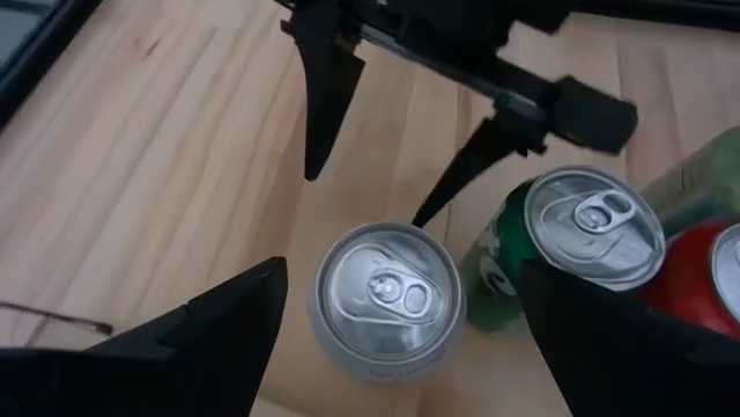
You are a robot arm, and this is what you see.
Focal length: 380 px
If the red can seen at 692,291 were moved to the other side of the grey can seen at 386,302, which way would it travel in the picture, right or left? left
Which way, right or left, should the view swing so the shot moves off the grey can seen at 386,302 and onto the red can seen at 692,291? right
